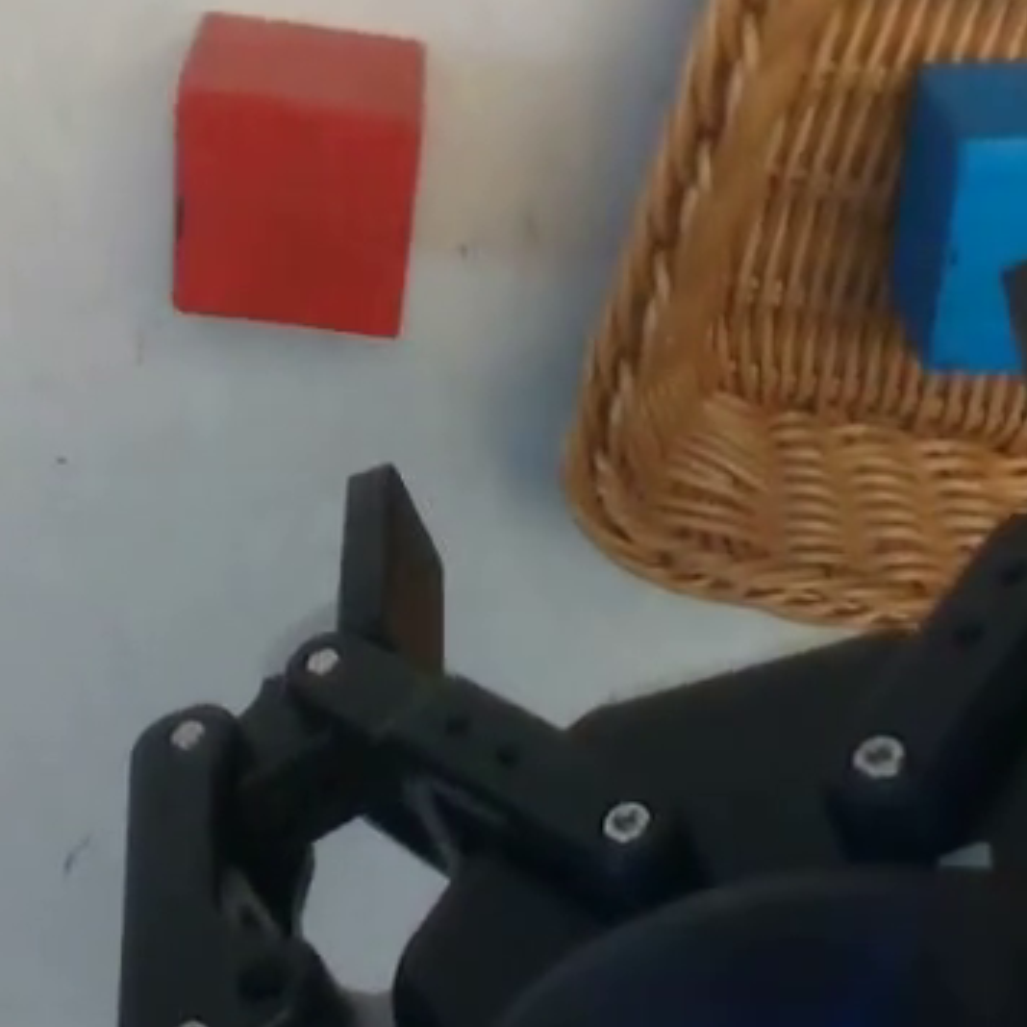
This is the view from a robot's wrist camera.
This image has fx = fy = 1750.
If I drew a straight line from the red block located at (298, 174) to the wicker basket located at (688, 356), how long would it be? A rough figure will do. Reply in plain English.
About 100 mm apart.
100 mm: is the red block located at (298, 174) wider than that? Yes or no?
No.
camera to the wicker basket located at (688, 356) distance pls
A rough figure will do. Reply in plain English.
400 mm from the camera.
